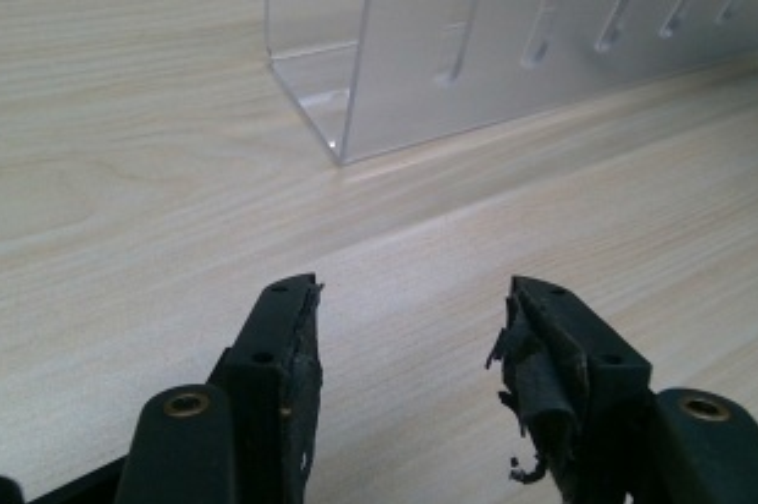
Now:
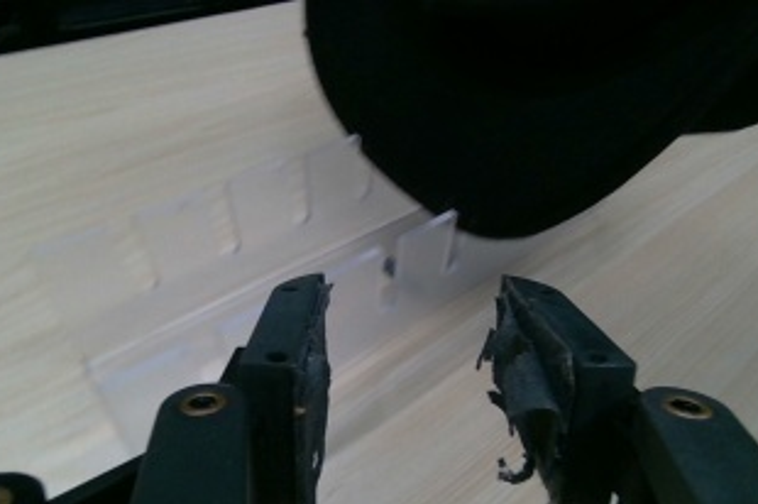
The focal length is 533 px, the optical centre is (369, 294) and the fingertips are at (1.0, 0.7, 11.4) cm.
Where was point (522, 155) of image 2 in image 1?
out of view
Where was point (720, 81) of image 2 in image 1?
out of view
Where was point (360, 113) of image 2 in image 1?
out of view
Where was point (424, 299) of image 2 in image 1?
[599, 68]
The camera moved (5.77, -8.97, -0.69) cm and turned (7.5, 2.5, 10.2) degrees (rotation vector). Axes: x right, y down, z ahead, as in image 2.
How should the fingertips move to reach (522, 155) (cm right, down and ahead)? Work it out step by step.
Same point in image 1: out of view, so can't triangulate
Depth by eye ~ 20.8 cm
Right of the camera = (x - centre x) * depth / focal length = (522 - 369) * 20.8 / 533 = 6.0 cm
Down from the camera = (y - centre y) * depth / focal length = (155 - 294) * 20.8 / 533 = -5.4 cm
Offset = (right, down, depth) - fingertips = (6.0, -5.4, 20.8) - (1.0, 0.7, 11.4) = (5.0, -6.1, 9.4) cm
Is that point where the fingertips would close? no
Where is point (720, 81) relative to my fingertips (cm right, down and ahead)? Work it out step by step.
Same point in image 1: out of view, so can't triangulate
Depth by eye ~ 15.4 cm
Right of the camera ~ 10.3 cm
Down from the camera ~ -6.2 cm
Offset = (right, down, depth) - fingertips = (10.3, -6.2, 15.4) - (1.0, 0.7, 11.4) = (9.3, -6.9, 4.0) cm
Is that point where the fingertips would close? no
